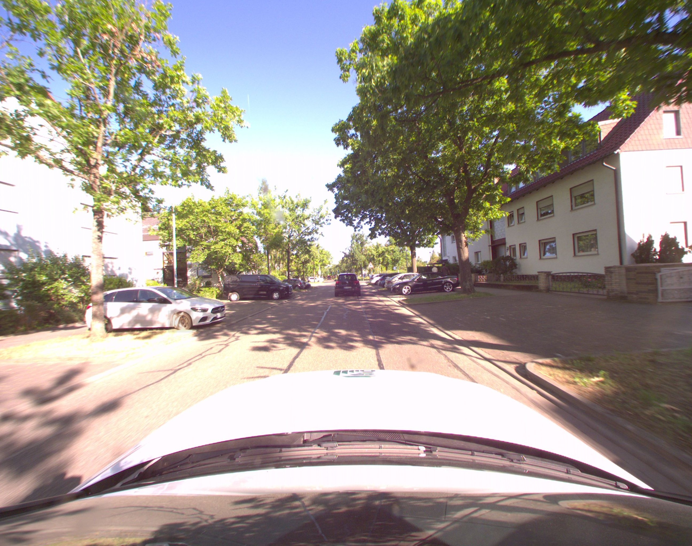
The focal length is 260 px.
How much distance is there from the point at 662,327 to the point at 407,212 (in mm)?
10519

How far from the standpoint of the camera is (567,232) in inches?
645

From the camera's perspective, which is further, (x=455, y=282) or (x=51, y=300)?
(x=455, y=282)

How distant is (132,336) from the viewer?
7.73m

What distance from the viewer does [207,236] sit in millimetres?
25748

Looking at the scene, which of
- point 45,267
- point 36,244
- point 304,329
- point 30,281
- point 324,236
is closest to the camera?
point 304,329

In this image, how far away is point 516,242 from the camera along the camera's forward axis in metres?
21.4

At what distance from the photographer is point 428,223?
51.3ft

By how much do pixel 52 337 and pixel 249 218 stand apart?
46.8 feet

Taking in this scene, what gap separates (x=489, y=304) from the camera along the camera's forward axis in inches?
393

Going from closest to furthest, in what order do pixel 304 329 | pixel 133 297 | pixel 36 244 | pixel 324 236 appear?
pixel 304 329 < pixel 133 297 < pixel 36 244 < pixel 324 236

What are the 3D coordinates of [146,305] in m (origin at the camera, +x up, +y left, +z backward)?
(-1.13, 6.94, -8.78)

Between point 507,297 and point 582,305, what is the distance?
3131mm

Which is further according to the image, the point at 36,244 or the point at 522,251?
the point at 522,251

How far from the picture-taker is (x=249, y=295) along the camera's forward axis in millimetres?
19151

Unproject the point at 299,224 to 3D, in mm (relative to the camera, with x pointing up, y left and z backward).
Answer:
(5207, 5760, -29135)

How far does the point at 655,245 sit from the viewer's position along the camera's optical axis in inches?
511

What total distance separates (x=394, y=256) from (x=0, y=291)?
5216 centimetres

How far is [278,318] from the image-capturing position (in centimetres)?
997

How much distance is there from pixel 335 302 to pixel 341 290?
3208 mm

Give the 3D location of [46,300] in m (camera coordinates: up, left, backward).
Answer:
(-1.17, 12.24, -10.40)

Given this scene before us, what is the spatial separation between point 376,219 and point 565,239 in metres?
13.2

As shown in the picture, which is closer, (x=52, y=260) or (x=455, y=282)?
(x=52, y=260)
